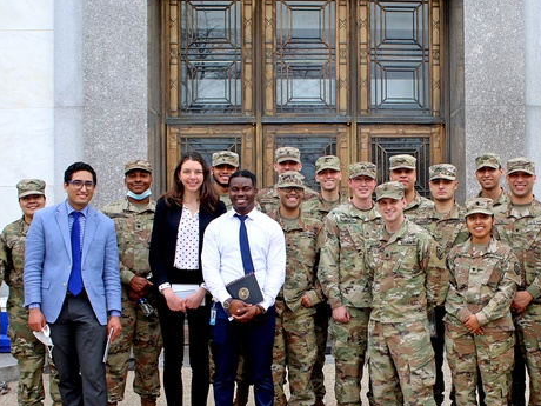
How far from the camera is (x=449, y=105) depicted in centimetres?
1089

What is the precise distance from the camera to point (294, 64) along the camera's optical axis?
11.1m

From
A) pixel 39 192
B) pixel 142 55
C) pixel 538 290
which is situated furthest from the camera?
pixel 142 55

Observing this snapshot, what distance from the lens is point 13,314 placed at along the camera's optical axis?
706 cm

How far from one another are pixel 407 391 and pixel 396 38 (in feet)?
19.9

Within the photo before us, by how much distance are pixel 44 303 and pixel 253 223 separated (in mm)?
1592

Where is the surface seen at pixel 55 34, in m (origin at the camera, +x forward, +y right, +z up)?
(10.47, -2.41, 1.90)

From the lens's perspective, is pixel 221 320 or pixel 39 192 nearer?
pixel 221 320

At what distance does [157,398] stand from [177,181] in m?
1.91

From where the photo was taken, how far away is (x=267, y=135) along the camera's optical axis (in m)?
11.0

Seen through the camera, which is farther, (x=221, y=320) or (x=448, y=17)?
(x=448, y=17)

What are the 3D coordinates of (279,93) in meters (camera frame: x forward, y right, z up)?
(11.05, 0.12, 1.35)

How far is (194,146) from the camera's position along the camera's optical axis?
1116cm

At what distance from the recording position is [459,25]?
1048cm

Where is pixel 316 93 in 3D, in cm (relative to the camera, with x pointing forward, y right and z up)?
(1103, 59, 136)

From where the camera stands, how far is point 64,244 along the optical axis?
6.45 m

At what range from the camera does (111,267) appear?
21.6ft

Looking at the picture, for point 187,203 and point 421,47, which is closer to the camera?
point 187,203

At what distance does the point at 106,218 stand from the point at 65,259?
18.7 inches

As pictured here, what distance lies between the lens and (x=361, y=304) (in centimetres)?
649

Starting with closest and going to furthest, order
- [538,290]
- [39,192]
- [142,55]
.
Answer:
[538,290] < [39,192] < [142,55]

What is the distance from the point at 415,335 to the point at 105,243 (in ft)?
7.70

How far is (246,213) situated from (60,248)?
4.37 ft
